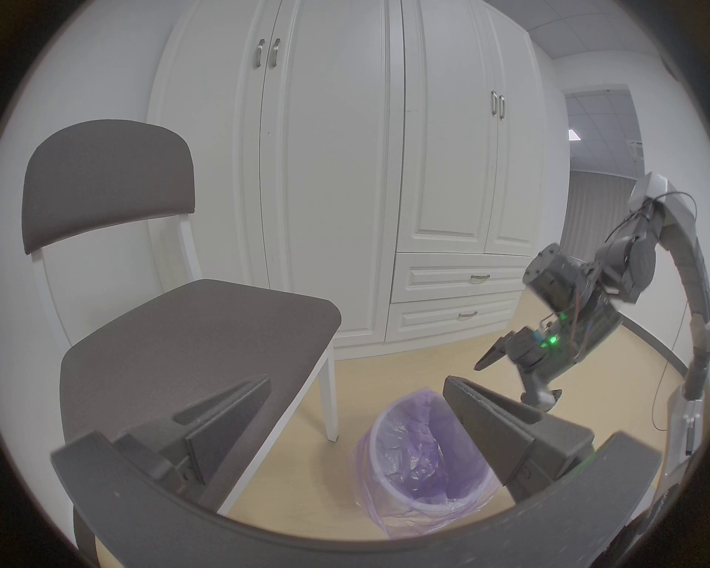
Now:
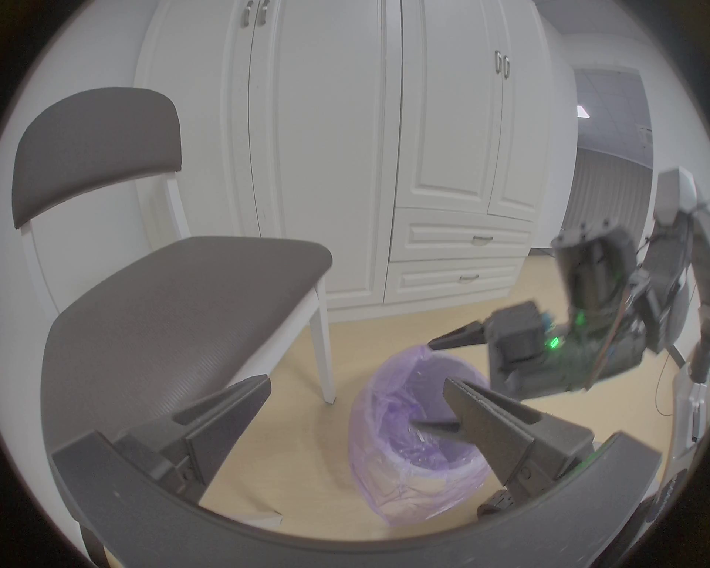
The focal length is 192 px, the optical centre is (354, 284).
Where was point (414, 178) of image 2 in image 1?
[414, 224]
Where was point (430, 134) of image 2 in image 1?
[429, 182]
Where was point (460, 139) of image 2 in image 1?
[457, 185]
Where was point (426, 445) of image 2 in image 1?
[428, 480]
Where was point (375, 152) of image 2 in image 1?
[378, 202]
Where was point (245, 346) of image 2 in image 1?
[276, 409]
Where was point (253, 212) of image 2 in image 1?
[262, 256]
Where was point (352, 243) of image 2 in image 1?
[355, 286]
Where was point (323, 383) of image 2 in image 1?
[328, 423]
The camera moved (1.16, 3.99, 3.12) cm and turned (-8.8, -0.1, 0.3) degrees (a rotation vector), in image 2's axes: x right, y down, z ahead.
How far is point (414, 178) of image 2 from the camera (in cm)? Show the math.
Same point in image 1: (414, 224)
Lens distortion: too large to triangulate
Depth: about 51.4 cm
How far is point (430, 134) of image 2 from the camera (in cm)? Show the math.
Same point in image 1: (429, 182)
Lens distortion: too large to triangulate
Depth: about 44.8 cm
